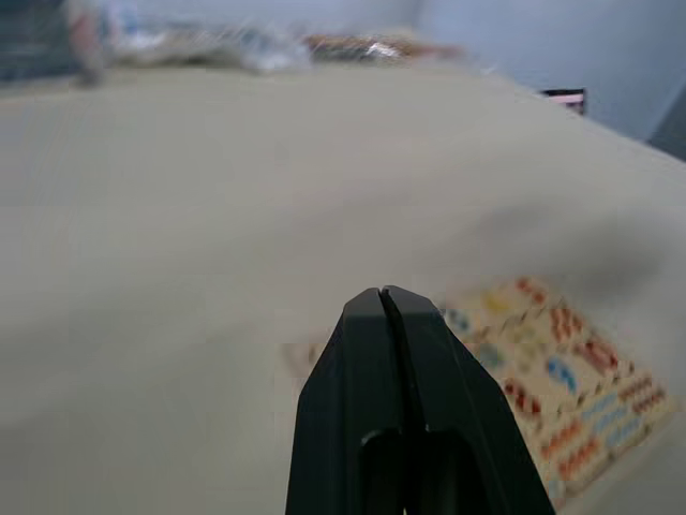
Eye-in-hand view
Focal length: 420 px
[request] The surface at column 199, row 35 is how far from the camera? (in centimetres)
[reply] 47.5 centimetres
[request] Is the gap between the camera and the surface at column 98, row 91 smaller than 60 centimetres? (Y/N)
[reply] Y
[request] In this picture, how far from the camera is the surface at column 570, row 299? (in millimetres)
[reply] 293 millimetres
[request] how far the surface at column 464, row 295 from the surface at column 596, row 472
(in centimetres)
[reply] 11.6 centimetres
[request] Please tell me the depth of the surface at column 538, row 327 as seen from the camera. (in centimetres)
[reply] 26.1 centimetres
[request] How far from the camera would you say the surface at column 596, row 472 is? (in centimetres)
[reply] 19.5 centimetres
